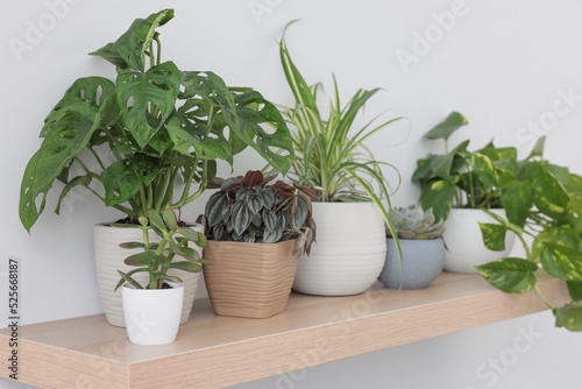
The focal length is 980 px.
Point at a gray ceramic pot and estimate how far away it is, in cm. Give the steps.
Position in the image: (413, 263)
Opposite edges: (380, 277), (444, 249)
Span in the image = √((444 − 380)² + (277 − 249)²) = 70 px
True span ≈ 10.8 cm
Distance from the camera = focal length × true span / span in the image = 980 × 10.8 / 70 = 151.2 cm
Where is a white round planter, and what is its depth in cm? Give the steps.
Position in the image: (116, 263)
Opposite edges: (94, 252), (193, 301)
Span in the image = √((193 − 94)² + (301 − 252)²) = 110 px
True span ≈ 13.6 cm
Distance from the camera = focal length × true span / span in the image = 980 × 13.6 / 110 = 121.2 cm
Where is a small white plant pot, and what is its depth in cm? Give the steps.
Position in the image: (343, 250)
Opposite edges: (317, 294), (371, 203)
Span in the image = √((371 − 317)² + (294 − 203)²) = 106 px
True span ≈ 15.5 cm
Distance from the camera = focal length × true span / span in the image = 980 × 15.5 / 106 = 143.3 cm
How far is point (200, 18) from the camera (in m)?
1.411
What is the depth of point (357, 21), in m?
1.653
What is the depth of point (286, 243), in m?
1.287
